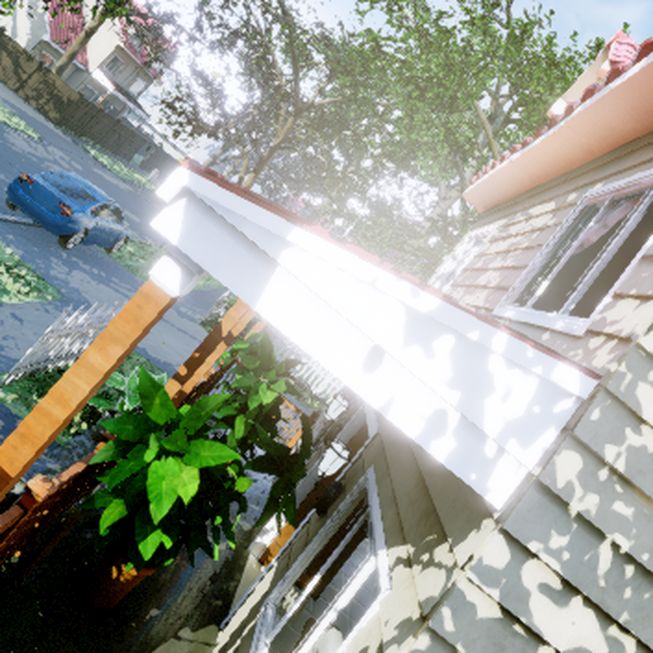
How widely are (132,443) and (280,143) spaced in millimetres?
16988

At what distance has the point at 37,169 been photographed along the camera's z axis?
69.1 feet

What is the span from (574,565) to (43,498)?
9.75 feet

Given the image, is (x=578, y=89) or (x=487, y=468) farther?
(x=578, y=89)

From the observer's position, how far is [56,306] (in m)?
11.4

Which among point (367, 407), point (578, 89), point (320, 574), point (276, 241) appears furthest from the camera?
point (578, 89)

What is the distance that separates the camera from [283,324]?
103 inches

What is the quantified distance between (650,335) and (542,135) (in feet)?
14.6

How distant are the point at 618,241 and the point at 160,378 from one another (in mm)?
8101

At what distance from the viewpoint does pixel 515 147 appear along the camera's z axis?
7.66 meters

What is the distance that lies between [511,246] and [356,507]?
3073mm

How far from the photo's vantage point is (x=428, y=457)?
4028mm

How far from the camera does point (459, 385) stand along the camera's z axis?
103 inches

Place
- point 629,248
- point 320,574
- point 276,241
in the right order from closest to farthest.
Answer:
point 276,241 → point 320,574 → point 629,248

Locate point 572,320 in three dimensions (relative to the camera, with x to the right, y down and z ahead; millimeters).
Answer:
(1452, -35, 3340)

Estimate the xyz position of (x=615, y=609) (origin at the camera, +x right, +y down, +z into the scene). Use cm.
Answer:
(127, 121, 264)

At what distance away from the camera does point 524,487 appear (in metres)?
2.64

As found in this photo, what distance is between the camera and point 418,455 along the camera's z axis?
13.8ft

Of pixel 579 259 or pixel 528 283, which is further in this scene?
pixel 579 259

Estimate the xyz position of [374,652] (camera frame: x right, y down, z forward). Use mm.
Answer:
(250, 1442, 2944)

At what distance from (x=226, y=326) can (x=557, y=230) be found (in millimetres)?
3242

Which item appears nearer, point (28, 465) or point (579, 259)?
point (28, 465)

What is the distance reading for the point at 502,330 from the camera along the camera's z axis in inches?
101
